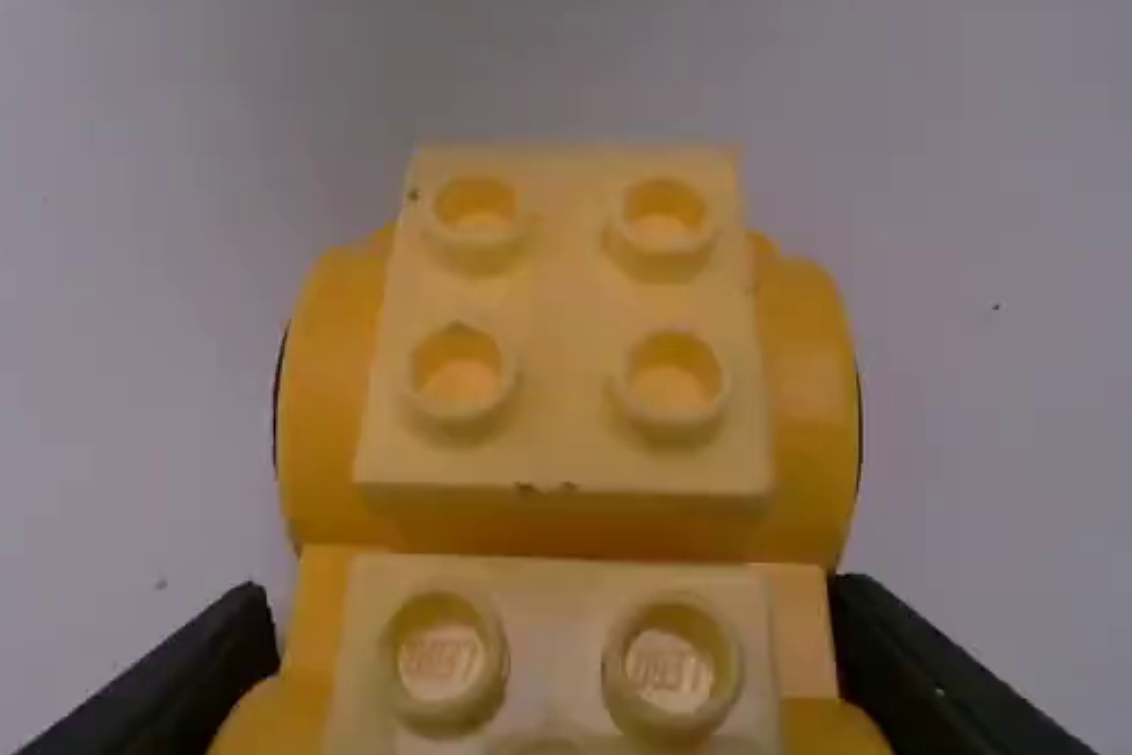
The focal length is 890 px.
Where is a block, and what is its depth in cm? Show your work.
Location: (520, 697)
Edges: (333, 698), (778, 698)
Size in pixels = 778 - 333 = 445 px
Real size ≈ 3.0 cm
Distance = focal length · real size / size in pixels = 890 · 3.0 / 445 = 6.0 cm
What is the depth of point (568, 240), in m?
0.072
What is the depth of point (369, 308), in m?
0.082
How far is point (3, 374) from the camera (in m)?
0.118
